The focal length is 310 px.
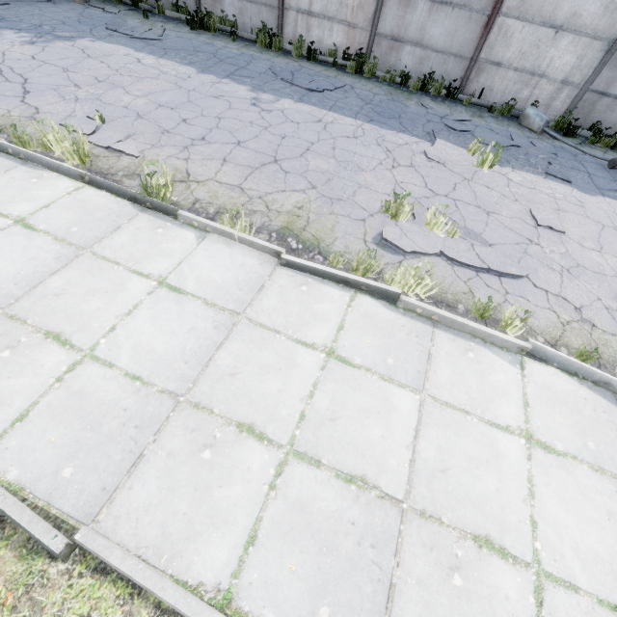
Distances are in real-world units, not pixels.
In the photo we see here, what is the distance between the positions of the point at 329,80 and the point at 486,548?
33.4 ft

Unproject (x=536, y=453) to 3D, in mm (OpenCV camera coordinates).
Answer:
(2069, 1316, 2799)

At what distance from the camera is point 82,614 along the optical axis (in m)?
1.81

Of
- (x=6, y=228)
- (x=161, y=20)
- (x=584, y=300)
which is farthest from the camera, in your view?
(x=161, y=20)

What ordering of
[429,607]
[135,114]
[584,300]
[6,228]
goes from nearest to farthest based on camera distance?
1. [429,607]
2. [6,228]
3. [584,300]
4. [135,114]

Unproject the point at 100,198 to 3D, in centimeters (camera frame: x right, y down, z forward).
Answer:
(-280, -149, 415)

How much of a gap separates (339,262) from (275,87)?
21.0ft

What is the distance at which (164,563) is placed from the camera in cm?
199

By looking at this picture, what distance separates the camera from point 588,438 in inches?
117

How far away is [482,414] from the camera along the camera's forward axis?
117 inches

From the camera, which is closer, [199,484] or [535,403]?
[199,484]

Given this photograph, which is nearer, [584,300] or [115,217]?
[115,217]

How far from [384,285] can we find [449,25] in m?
9.45

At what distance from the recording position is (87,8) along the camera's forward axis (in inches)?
386

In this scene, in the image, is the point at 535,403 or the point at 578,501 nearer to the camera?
the point at 578,501

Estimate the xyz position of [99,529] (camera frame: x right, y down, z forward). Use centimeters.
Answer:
(-139, 147, 205)

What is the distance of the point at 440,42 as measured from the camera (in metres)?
8.83

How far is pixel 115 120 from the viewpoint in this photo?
554 centimetres

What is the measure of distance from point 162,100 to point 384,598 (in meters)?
8.29

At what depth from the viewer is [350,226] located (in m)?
4.55

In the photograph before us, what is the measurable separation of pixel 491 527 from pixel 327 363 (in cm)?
181

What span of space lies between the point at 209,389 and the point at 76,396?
1055 millimetres

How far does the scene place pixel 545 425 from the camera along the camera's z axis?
2.98 metres
